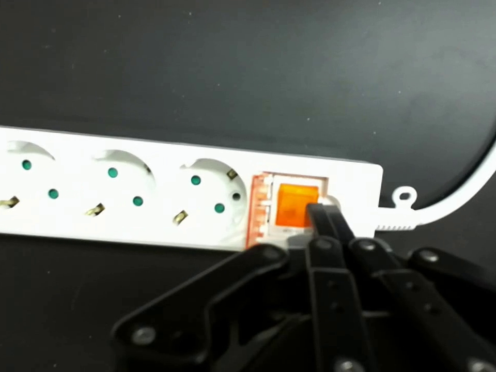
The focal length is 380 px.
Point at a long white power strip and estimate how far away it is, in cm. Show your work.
Position in the image: (18, 181)
Opposite edges: (143, 243), (153, 142)
Size in pixels = √((153 − 143)² + (243 − 142)²) = 101 px
Actual size ≈ 5.1 cm
Depth = focal length × actual size ÷ size in pixels = 380 × 5.1 ÷ 101 = 19.2 cm
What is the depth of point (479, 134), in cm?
22.5
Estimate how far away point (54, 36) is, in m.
0.20
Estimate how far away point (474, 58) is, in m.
0.22
